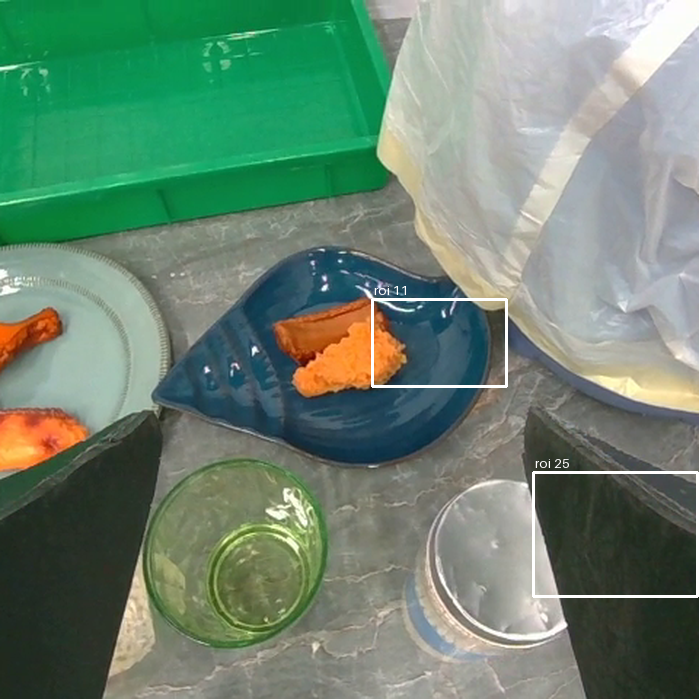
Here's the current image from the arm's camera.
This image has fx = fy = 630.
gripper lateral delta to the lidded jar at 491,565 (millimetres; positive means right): 53
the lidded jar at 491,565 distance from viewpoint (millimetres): 222
